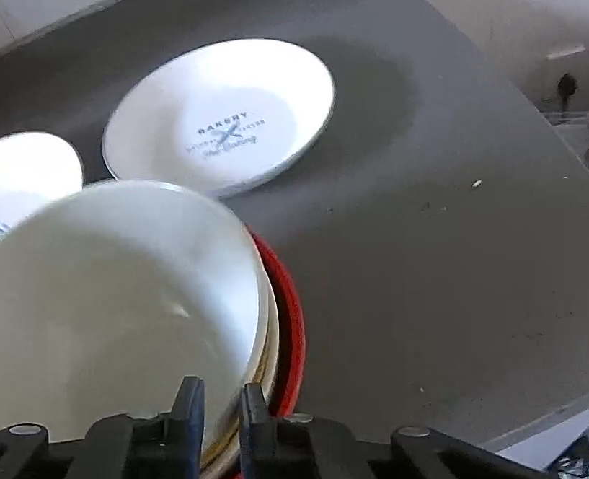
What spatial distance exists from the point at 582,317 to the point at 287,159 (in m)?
0.207

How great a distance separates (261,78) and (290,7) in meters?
0.139

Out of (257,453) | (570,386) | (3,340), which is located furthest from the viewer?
(570,386)

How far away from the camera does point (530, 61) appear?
0.740 metres

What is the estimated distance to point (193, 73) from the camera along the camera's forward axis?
42.1cm

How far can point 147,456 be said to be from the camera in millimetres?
89

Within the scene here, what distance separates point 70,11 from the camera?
19.59 inches

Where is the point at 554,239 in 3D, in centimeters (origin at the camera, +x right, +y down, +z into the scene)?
(15.9, -0.2, 29.7)

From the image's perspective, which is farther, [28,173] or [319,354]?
[28,173]

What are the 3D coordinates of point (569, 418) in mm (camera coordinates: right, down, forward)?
(149, 92, 244)

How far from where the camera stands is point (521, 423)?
0.788 feet

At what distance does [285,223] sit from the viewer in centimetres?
34.1

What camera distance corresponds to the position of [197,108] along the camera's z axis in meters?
0.415

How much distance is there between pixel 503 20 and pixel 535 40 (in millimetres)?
81

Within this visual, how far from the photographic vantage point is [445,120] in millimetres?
370

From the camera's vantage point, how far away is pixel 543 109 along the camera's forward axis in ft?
2.678

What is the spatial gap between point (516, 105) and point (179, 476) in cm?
36.5

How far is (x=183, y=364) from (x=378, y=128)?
0.240m

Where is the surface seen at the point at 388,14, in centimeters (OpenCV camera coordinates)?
(9.3, -21.2, 46.8)

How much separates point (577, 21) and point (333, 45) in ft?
1.688

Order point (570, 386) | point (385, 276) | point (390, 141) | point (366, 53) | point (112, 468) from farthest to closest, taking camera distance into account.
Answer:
point (366, 53) → point (390, 141) → point (385, 276) → point (570, 386) → point (112, 468)

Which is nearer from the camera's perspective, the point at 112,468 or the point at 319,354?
the point at 112,468

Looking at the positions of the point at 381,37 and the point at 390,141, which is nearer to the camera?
the point at 390,141
